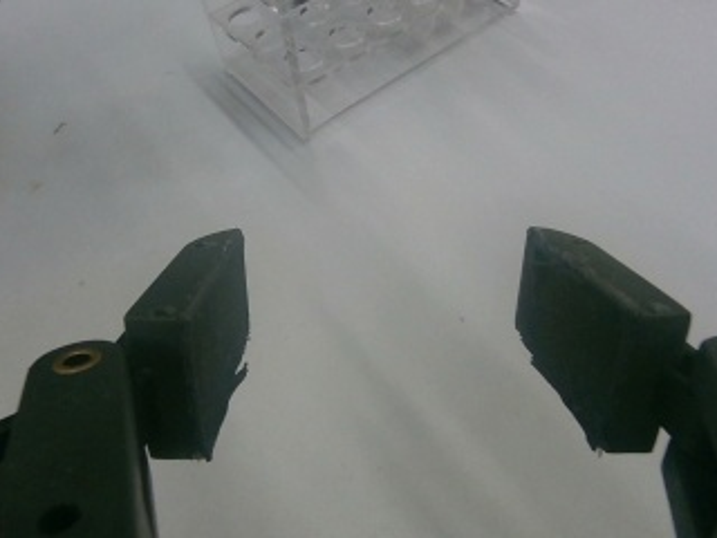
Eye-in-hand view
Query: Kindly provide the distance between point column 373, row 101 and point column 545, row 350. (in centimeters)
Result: Around 19.0 cm.
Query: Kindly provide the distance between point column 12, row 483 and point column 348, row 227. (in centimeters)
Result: Around 17.1 cm.
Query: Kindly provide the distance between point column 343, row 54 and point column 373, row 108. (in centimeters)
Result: Around 3.2 cm.
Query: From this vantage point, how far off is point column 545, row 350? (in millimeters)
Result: Somewhere near 94 mm.
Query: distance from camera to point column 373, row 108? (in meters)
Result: 0.249 m or so.
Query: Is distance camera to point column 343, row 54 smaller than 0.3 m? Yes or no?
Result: yes
